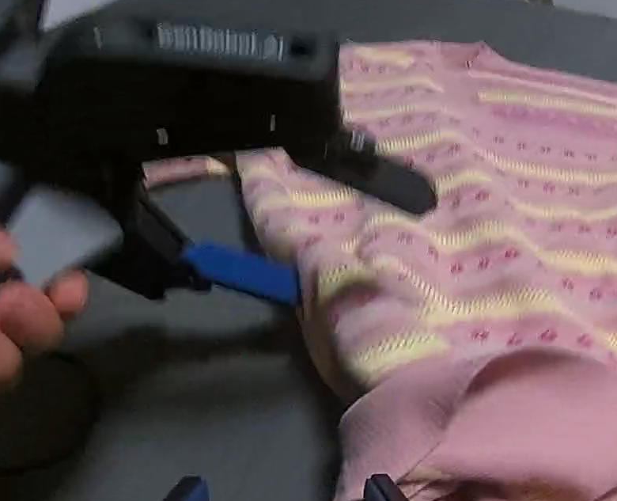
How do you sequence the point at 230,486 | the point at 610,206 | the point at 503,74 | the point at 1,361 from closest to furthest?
1. the point at 1,361
2. the point at 230,486
3. the point at 610,206
4. the point at 503,74

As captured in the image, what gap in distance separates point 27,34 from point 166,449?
193mm

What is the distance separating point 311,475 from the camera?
244 mm

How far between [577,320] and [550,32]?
0.481 m

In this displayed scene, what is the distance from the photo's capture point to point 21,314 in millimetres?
156

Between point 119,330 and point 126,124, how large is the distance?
195 mm

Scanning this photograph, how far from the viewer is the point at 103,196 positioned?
187 mm

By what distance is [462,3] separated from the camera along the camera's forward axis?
0.710m

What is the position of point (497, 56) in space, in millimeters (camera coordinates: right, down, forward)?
(185, -197, 545)

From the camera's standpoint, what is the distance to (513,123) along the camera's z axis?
17.76 inches

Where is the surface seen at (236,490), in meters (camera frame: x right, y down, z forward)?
(-0.032, 0.105, 0.243)

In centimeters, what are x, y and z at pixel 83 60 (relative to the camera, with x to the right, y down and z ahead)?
(-5.9, -5.3, 14.4)

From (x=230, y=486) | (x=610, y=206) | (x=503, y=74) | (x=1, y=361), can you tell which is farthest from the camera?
(x=503, y=74)

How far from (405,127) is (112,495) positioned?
0.329 m

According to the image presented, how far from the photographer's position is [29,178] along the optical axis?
178 millimetres

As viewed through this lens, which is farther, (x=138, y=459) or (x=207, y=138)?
(x=138, y=459)

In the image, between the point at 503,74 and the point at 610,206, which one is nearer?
the point at 610,206

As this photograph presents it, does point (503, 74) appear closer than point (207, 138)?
No

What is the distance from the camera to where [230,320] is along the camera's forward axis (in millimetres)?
322

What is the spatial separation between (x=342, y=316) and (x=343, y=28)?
0.516 meters

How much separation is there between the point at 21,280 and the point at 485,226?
0.802ft

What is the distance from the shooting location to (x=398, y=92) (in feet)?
1.649

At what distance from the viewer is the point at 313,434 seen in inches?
10.26
